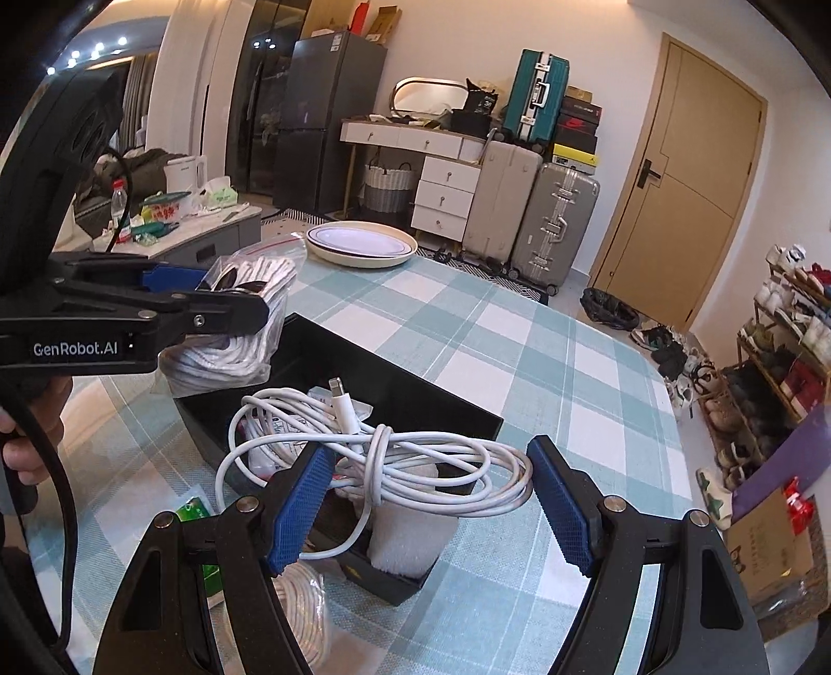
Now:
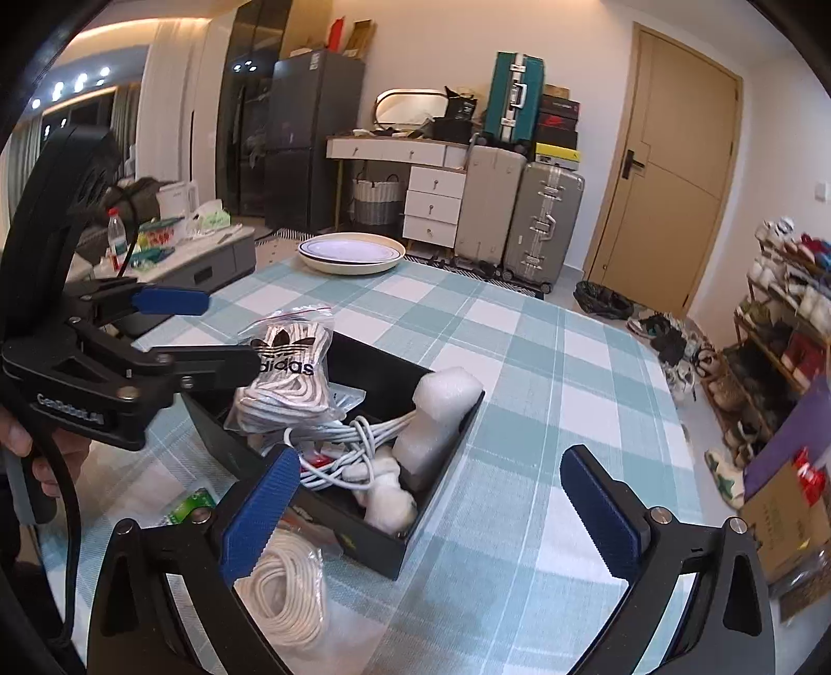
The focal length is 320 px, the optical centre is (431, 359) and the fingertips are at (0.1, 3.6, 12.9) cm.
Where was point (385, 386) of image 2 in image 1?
[390, 402]
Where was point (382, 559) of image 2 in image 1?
[385, 585]
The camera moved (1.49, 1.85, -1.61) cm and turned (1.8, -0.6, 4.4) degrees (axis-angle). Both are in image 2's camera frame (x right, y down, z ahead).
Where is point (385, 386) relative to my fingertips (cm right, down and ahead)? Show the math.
Same point in image 1: (390, 402)
Lens distortion: small
Corrected for the turn = (390, 402) rotated by (-1.8, 0.6, -4.4) degrees = (397, 415)
Parallax in y = 415 - 386 = 29 px
Pixels from centre = 415 - 359 = 56 px
Depth = (focal length × move down - pixels from centre × move ahead) / parallax = (320 × 1.85 - 56 × (-1.61)) / 29 = (592 - (-90.16)) / 29 = 682.16 / 29 = 23.5 cm
Right of the camera = (x - centre x) × depth / focal length = (385 - 431) × 23.5 / 320 = -3.4 cm
Down from the camera = (y - centre y) × depth / focal length = (386 - 359) × 23.5 / 320 = 2.0 cm
Offset = (right, down, depth) - fingertips = (-3.4, 2.0, 23.5) - (0.1, 3.6, 12.9) = (-3.5, -1.6, 10.6) cm
Between the fingers? no
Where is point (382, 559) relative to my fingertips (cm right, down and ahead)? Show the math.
Same point in image 1: (385, 585)
Lens distortion: too large to triangulate
Depth ≈ 14.3 cm
Right of the camera ≈ -2.6 cm
Down from the camera ≈ 10.5 cm
Offset = (right, down, depth) - fingertips = (-2.6, 10.5, 14.3) - (0.1, 3.6, 12.9) = (-2.7, 6.9, 1.4) cm
Between the fingers? no
